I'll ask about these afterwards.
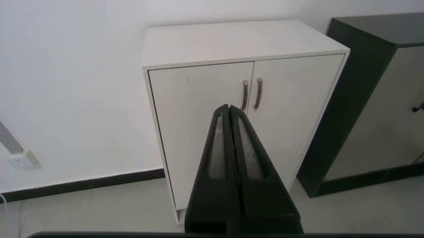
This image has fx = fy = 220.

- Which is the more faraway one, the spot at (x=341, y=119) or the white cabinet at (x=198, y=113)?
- the spot at (x=341, y=119)
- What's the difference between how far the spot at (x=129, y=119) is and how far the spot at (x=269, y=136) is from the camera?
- 18.7 centimeters
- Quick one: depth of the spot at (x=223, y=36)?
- 57.7 centimeters
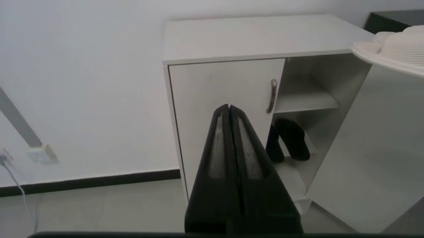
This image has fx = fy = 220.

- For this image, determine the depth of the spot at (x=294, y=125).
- 83.6 centimeters
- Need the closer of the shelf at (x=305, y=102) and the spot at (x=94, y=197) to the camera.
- the shelf at (x=305, y=102)
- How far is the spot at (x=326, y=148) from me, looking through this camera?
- 71.8 centimeters
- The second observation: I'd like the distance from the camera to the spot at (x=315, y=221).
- 94.2 centimeters
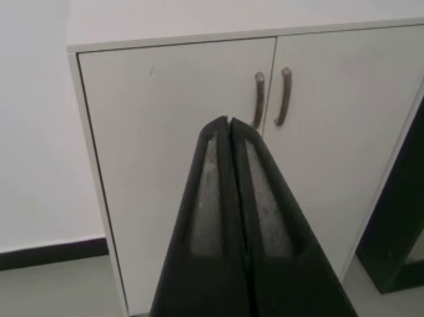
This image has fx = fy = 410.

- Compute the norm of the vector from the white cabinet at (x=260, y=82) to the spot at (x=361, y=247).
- 76.2 centimeters
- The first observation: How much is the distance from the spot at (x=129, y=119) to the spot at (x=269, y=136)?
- 53.6 centimeters
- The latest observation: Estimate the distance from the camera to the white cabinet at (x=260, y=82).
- 51.3 centimeters
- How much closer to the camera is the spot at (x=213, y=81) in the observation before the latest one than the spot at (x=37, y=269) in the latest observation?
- 61.6 centimeters
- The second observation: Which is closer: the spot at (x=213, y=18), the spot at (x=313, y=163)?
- the spot at (x=213, y=18)
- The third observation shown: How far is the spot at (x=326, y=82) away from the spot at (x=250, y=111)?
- 10.8 centimeters
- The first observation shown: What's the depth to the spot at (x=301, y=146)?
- 74.2 centimeters
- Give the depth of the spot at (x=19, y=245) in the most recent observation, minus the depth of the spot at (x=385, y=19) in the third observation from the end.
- 27.4 centimeters
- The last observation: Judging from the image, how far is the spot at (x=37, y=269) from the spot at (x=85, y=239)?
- 14.4 centimeters
